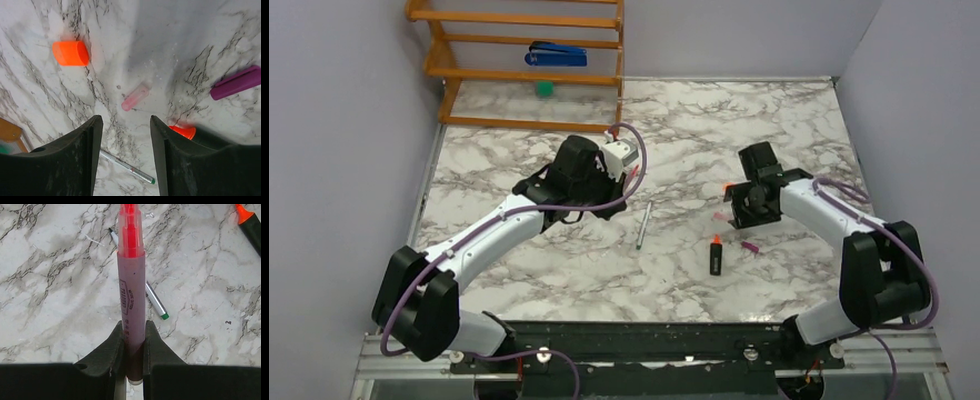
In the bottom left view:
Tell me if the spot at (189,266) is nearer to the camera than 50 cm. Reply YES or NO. YES
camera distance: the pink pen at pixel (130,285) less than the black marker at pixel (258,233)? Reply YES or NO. YES
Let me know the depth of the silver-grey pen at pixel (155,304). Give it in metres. 0.274 m.
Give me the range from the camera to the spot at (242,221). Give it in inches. Around 11.2 in.
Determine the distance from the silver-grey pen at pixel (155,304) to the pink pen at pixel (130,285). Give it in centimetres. 19.0 cm
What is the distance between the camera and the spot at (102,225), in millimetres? I'd say 270 mm.
